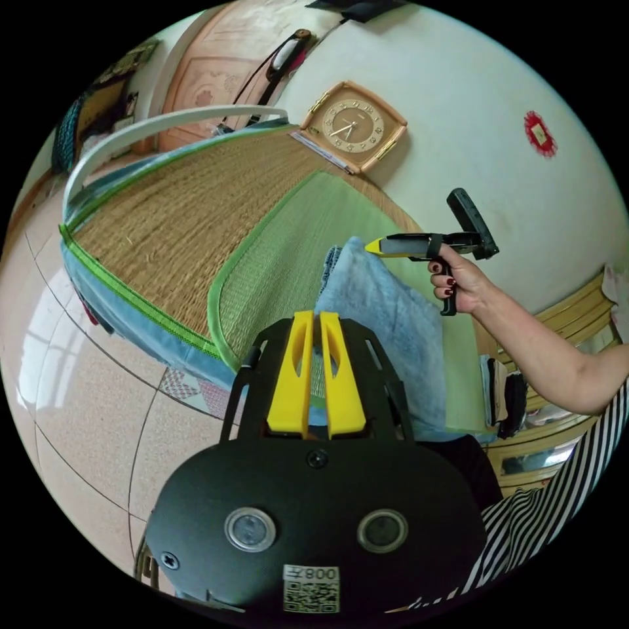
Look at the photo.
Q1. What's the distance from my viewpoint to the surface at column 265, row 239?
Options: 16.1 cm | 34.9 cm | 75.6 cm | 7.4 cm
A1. 34.9 cm

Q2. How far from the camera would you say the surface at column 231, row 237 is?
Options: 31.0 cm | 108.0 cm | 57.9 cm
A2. 31.0 cm

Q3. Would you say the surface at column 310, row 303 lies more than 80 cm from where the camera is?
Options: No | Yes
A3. No

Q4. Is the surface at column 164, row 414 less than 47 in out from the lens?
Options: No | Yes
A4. Yes

